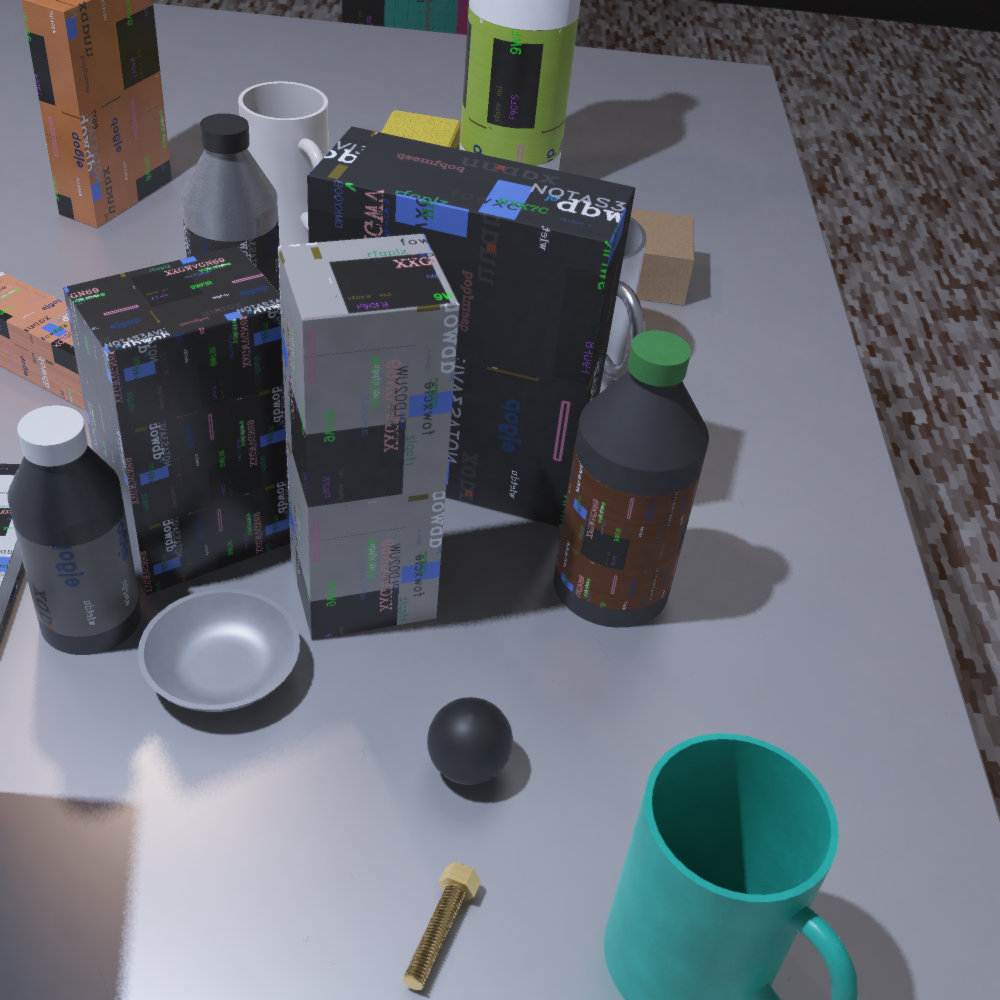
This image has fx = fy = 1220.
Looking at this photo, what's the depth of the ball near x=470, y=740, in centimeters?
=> about 58.6 centimeters
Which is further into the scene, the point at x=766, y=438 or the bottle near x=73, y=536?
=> the point at x=766, y=438
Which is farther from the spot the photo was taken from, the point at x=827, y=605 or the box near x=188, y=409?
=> the point at x=827, y=605
